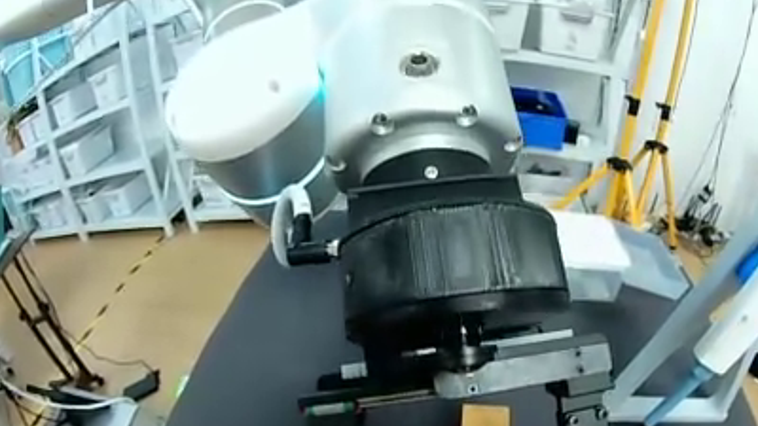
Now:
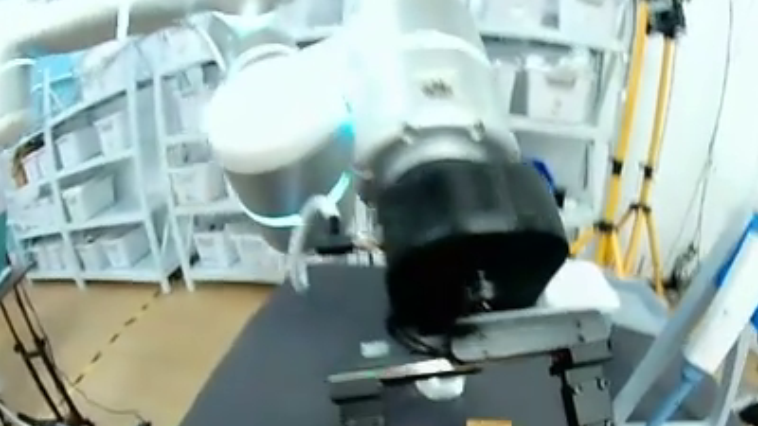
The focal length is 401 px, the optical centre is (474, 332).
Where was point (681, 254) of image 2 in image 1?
[696, 195]
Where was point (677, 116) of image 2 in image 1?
[698, 57]
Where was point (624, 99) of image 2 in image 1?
[643, 38]
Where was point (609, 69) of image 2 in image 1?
[628, 6]
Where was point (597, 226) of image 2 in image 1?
[611, 162]
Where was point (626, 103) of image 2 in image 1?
[645, 42]
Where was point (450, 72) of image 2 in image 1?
[437, 43]
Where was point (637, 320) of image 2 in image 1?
[650, 282]
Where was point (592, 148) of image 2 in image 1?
[607, 84]
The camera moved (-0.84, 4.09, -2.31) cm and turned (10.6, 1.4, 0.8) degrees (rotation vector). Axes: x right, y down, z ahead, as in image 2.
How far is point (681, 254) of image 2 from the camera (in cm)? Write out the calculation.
Match in image 1: (696, 195)
Lens distortion: too large to triangulate
Depth by eye: about 239.4 cm
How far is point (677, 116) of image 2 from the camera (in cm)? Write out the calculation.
Match in image 1: (698, 57)
Lens distortion: too large to triangulate
Depth by eye: about 190.3 cm
